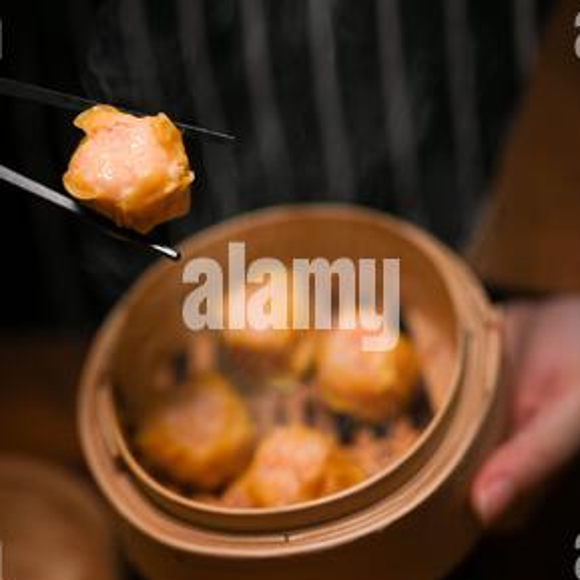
the steamed dumpling at (131, 167), width
A rough figure will do.
=> 4 cm
How long is the dumpling in steamer at (294, 470) in reality? A rough figure will do.
=> 4 cm
Measure the straight-line distance from the steamed dumpling at (131, 167) to the dumpling in steamer at (294, 470). A rough figure will do.
=> 13 cm
